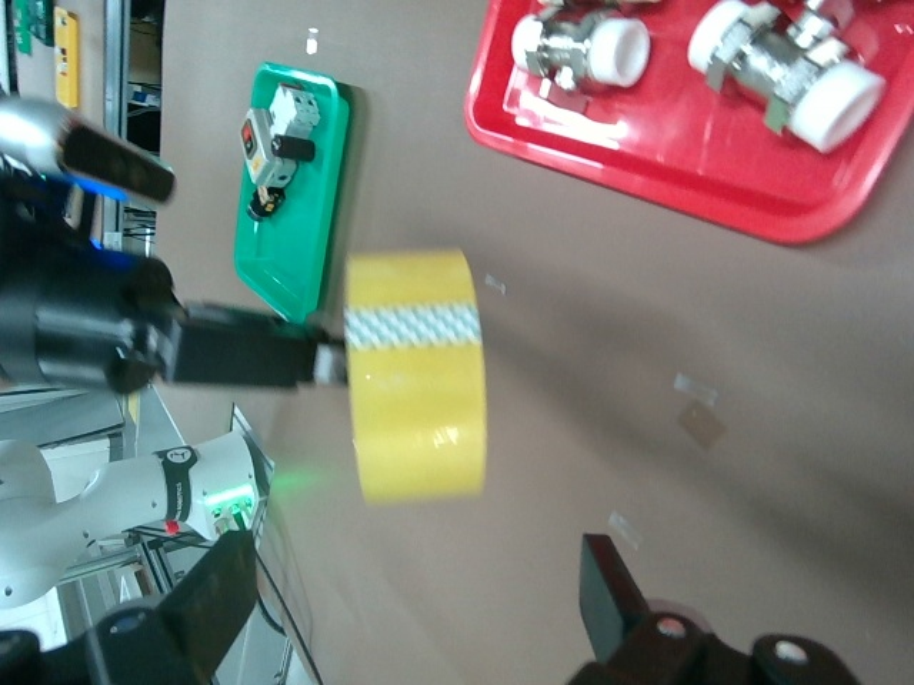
### Sideways, where's the red tray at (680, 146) compared to the fingertips? A rough figure will do. Reply in plain English.
Estimate: 17 cm to the right.

### Quick check: fingertips to the red tray, along the approach axis, how far? A rough figure will do. Reply in plain English.
The red tray: 24 cm.

### vertical distance from gripper axis to the red tray (gripper frame)? A rough figure will do. Reply in plain English.
You need 17 cm up.

